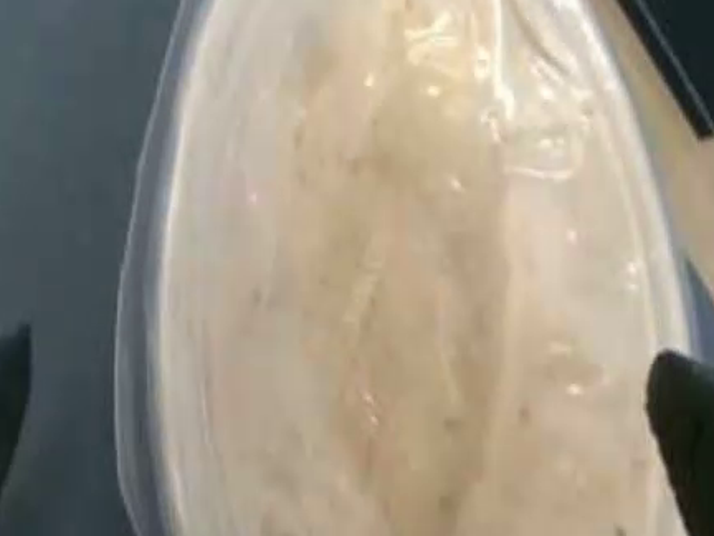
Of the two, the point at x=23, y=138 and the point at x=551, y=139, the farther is the point at x=551, y=139.
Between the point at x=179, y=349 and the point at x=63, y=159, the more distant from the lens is the point at x=63, y=159.
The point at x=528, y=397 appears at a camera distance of 22.5 centimetres.
